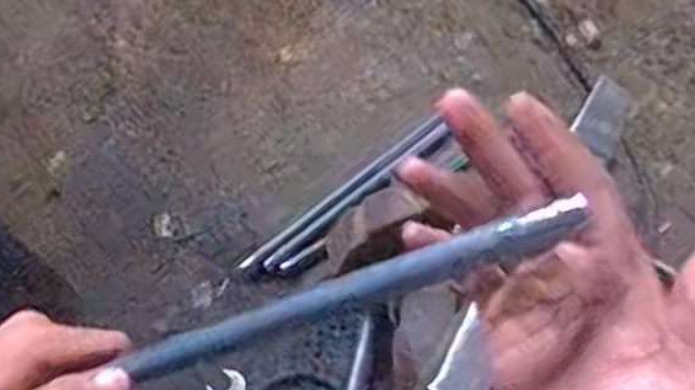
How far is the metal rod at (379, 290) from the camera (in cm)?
33.0
